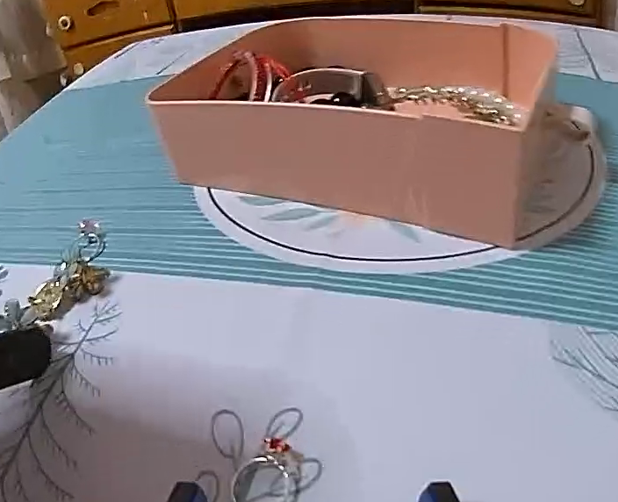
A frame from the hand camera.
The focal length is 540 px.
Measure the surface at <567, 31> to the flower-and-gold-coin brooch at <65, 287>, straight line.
421 millimetres

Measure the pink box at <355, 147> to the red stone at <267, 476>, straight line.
122 millimetres

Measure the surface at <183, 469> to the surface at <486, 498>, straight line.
84 millimetres

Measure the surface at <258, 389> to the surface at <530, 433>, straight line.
81 millimetres

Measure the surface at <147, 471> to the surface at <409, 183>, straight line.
134 millimetres

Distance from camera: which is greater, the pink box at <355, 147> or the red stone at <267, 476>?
the pink box

